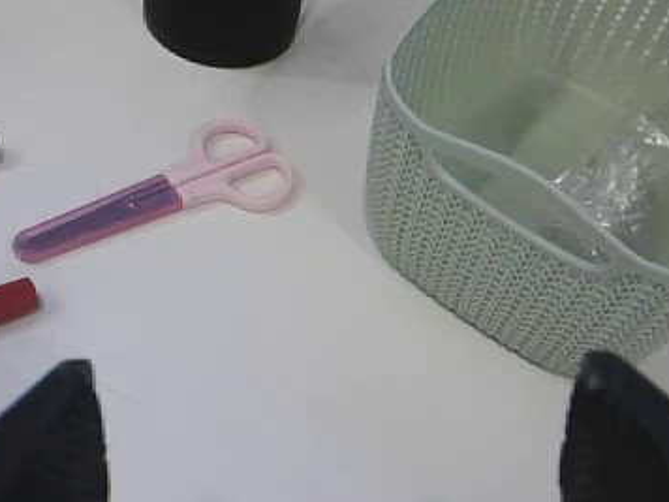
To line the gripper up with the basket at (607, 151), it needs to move 12.8 cm to the right.
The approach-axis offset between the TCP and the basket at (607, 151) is 27.6 cm.
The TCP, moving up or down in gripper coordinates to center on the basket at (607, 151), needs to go 8.1 cm down.
